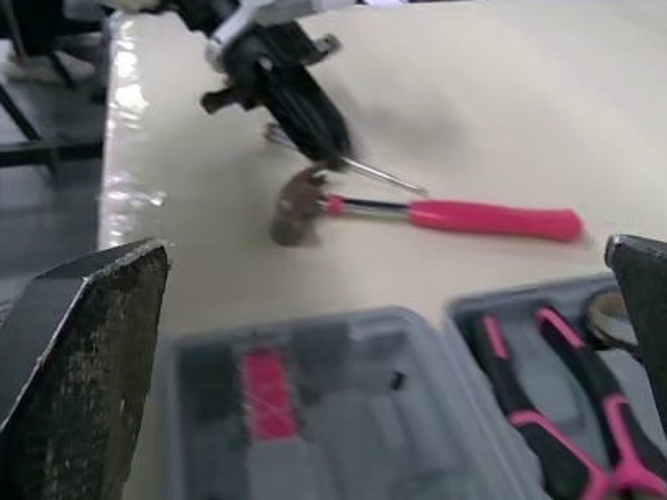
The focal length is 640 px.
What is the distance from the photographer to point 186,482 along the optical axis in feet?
0.743

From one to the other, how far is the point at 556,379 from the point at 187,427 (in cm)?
15.6

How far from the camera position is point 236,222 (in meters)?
0.384

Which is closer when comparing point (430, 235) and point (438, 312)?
point (438, 312)

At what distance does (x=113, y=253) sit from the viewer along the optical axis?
0.087 meters

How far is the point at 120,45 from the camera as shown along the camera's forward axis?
609mm

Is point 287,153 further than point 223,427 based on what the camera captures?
Yes

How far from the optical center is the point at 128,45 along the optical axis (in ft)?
1.997

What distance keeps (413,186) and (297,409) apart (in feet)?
0.674

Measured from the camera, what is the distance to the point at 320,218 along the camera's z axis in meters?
0.383

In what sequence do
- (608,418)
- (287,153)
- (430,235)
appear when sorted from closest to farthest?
(608,418)
(430,235)
(287,153)

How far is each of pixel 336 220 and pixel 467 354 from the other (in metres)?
0.139

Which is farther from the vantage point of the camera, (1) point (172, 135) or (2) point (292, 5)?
(1) point (172, 135)

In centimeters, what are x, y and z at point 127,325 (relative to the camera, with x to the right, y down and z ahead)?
(-2.7, 1.0, 8.3)

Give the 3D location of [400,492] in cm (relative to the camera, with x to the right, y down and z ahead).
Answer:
(2.4, 8.8, 23.5)

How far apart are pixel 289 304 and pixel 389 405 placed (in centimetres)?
8.7

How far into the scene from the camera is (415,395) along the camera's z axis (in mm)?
263

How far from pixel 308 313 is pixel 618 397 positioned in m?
0.144

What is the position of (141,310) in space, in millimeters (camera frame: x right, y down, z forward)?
(-27, 8, 90)

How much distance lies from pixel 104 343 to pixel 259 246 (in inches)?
11.53

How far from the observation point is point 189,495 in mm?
224

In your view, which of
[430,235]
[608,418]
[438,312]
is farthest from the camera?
[430,235]

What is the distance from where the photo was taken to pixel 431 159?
17.66 inches
